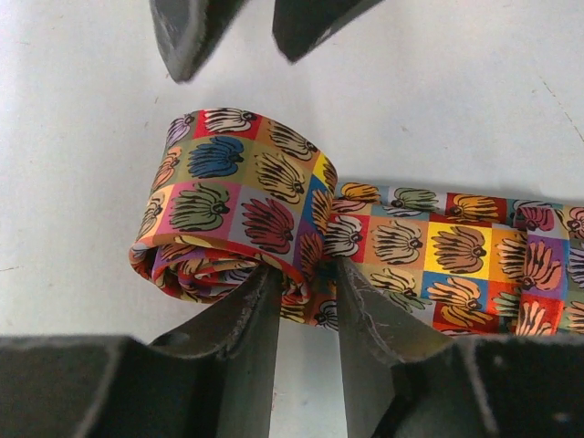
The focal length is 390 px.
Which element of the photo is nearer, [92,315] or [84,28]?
[92,315]

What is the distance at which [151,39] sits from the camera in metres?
0.224

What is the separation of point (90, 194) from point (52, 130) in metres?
0.051

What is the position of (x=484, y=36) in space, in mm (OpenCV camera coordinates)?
(92, -87, 181)

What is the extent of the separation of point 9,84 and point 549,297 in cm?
29.4

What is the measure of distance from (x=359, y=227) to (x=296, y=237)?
0.038m

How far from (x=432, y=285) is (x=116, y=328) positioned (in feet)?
0.440

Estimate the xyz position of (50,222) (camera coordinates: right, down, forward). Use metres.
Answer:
(-0.119, 0.002, 0.199)

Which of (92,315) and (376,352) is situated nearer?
(376,352)

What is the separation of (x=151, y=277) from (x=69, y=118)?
0.128 meters

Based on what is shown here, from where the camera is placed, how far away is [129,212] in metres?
0.191

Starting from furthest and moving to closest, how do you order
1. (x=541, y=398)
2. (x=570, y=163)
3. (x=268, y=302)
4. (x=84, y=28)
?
(x=84, y=28) → (x=570, y=163) → (x=268, y=302) → (x=541, y=398)

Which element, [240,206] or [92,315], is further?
[92,315]

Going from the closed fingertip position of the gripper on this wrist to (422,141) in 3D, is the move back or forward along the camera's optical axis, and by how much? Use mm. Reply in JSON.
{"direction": "forward", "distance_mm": 22}

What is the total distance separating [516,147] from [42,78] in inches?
10.02

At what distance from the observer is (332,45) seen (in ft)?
0.650

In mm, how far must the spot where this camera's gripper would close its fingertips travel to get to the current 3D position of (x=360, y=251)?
22

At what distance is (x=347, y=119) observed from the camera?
18.3 centimetres

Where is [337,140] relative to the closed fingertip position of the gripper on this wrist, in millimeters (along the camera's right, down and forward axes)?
(16, -54, 31)

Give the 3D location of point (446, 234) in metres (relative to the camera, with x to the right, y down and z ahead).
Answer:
(0.059, 0.006, 0.146)

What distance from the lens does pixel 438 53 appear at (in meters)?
0.184

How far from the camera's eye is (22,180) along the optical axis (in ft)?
0.692

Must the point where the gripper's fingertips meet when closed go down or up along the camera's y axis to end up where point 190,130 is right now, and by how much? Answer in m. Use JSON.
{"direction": "up", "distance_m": 0.049}

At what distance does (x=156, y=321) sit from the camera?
0.171 metres

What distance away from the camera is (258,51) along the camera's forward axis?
206 mm

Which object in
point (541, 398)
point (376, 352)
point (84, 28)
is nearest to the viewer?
point (541, 398)

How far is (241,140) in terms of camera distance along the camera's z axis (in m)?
0.130
